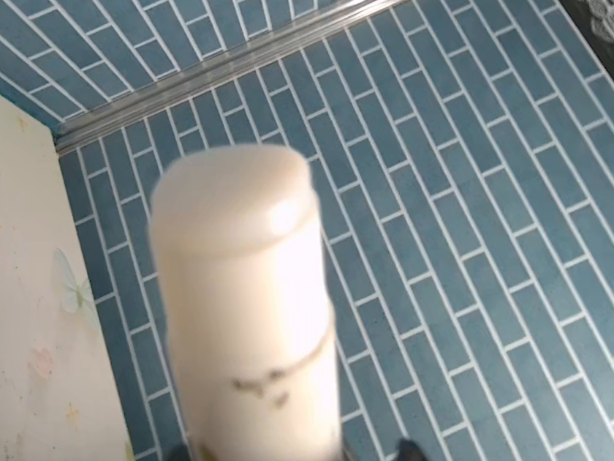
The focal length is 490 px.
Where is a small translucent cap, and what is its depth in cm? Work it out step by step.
Location: (233, 197)
Endpoints: (152, 210), (313, 190)
Apparent size = sqrt((313 - 152)^2 + (210 - 190)^2) = 162 px
Real size ≈ 2.0 cm
Distance = focal length * real size / apparent size = 490 * 2.0 / 162 = 6.0 cm
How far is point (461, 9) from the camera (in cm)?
81.0
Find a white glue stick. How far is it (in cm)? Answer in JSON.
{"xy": [238, 255], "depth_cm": 5.8}
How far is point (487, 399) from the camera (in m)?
0.657
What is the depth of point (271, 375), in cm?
6.5
